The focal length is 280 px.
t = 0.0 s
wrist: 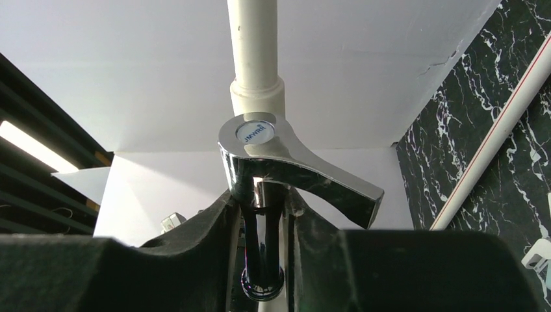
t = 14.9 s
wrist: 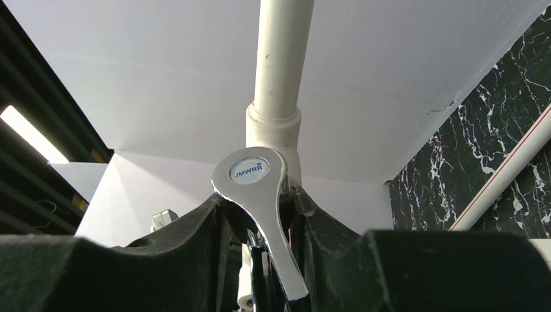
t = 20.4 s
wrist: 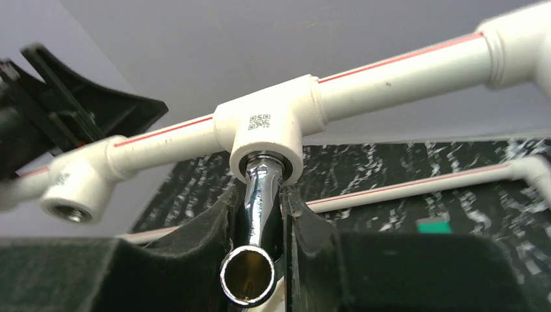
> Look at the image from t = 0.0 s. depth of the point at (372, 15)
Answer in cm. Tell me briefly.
About 51.4 cm.
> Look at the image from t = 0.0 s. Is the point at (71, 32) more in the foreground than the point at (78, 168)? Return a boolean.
True
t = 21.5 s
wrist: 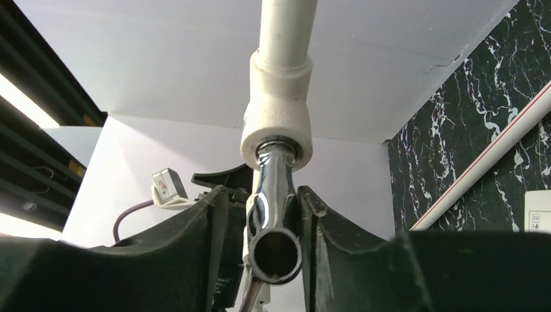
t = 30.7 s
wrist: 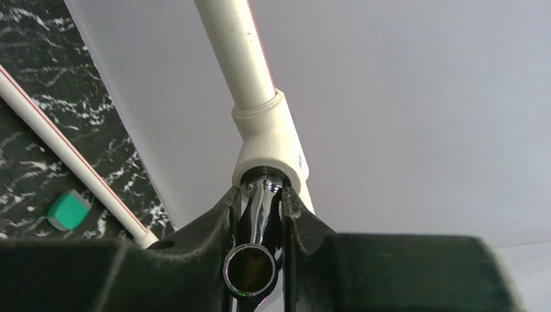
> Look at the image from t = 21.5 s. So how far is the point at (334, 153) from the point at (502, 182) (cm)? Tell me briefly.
Looks like 52.9 cm.
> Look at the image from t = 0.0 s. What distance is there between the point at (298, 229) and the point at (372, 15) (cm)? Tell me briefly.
Around 54.1 cm.
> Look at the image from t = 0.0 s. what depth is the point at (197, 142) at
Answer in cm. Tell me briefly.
Its depth is about 91.2 cm.
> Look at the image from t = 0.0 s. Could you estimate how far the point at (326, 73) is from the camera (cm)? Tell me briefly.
Close to 65.1 cm.
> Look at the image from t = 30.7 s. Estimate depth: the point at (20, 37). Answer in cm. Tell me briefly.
I'd say 42.0 cm.
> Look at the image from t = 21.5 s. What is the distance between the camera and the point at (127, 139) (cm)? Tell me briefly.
Maybe 92.3 cm.
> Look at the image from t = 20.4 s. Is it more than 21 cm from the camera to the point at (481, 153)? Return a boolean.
True
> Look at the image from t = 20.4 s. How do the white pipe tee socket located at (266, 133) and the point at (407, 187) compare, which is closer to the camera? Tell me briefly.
The white pipe tee socket located at (266, 133) is closer to the camera.
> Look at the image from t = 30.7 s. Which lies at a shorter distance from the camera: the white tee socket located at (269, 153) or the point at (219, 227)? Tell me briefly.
The point at (219, 227) is closer.
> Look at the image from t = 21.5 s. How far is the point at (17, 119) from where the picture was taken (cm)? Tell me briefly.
Maybe 201.9 cm.
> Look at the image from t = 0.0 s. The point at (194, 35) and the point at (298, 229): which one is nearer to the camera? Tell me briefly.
It looks like the point at (298, 229) is nearer.
